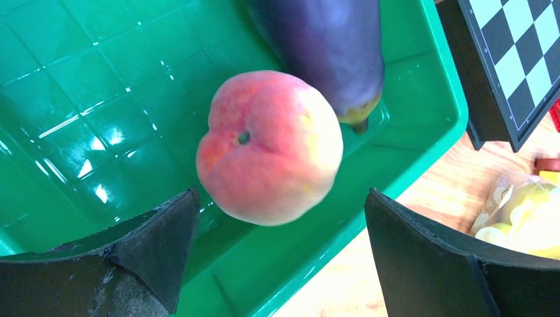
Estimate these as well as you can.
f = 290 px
Horizontally in the photo, is the path from the eggplant near (321, 33) to the green tray near (117, 65) to the right or to the left?
Answer:
left
Is the gripper's fingertip position past the eggplant near (321, 33) after moving 8 cm forward?
Answer:
yes
Will moving the gripper forward by 3 cm undershoot the green tray near (117, 65) at the fingertips?
Answer:
yes
